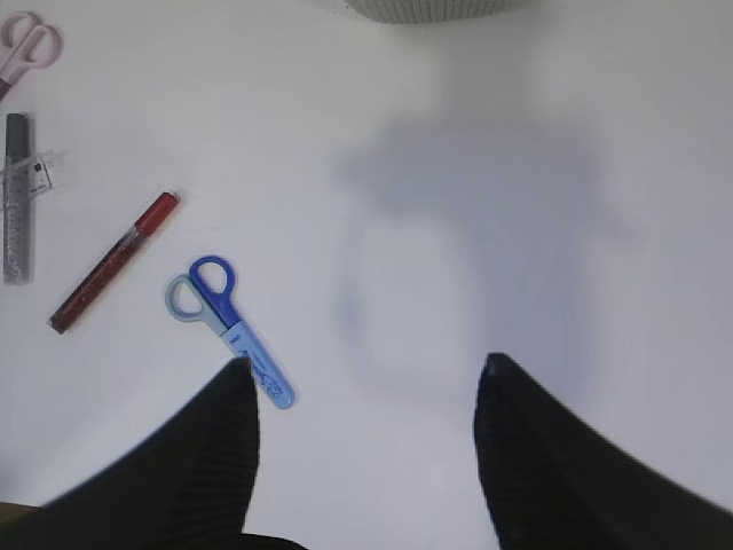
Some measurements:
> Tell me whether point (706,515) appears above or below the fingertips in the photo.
In the photo, point (706,515) is below the fingertips.
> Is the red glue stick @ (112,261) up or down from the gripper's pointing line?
In the gripper frame, pointing straight at the red glue stick @ (112,261) requires the gripper to move down.
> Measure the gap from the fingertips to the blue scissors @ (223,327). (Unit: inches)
The distance separating the blue scissors @ (223,327) from the fingertips is 11.6 in.
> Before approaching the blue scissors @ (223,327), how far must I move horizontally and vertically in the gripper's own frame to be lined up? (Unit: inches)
In the gripper's frame, pointing the fingers straight at the blue scissors @ (223,327) calls for a shift of 3.7 in left and 5.5 in down.
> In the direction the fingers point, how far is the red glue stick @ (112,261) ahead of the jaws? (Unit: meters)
Along the tool axis, the red glue stick @ (112,261) sits beyond the tool tip by 0.275 m.
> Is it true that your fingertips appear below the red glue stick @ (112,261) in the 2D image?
Yes.
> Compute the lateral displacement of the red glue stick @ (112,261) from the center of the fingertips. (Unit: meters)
Measured sideways from the fingers, the position of the red glue stick @ (112,261) is 0.177 m left.
